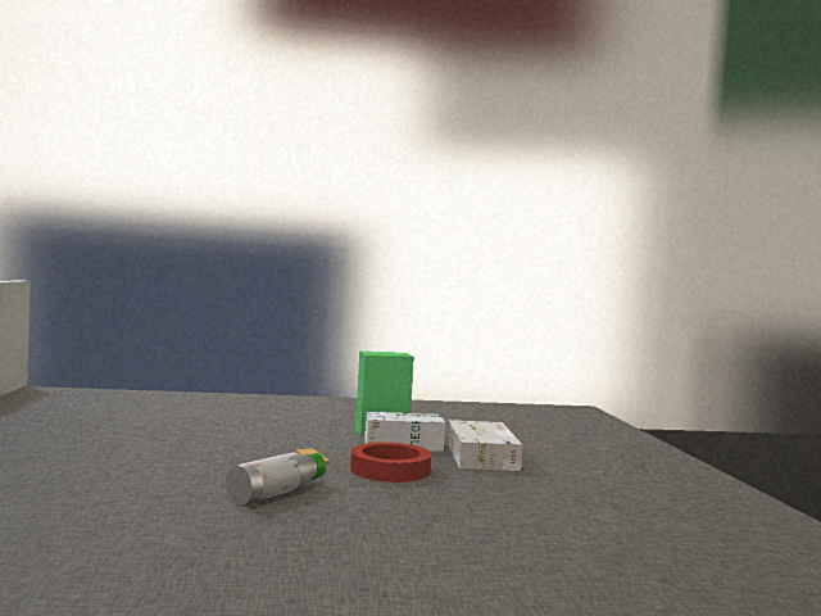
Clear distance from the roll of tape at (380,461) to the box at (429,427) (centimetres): 5.0
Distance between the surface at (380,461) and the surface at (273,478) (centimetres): 15.2
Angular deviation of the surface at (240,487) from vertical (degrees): 0
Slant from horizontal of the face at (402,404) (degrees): 90
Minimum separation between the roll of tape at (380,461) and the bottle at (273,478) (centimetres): 5.8
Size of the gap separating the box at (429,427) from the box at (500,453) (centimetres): 1.1
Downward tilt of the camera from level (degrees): 3
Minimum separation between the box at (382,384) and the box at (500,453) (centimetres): 7.1
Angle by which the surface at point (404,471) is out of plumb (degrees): 0
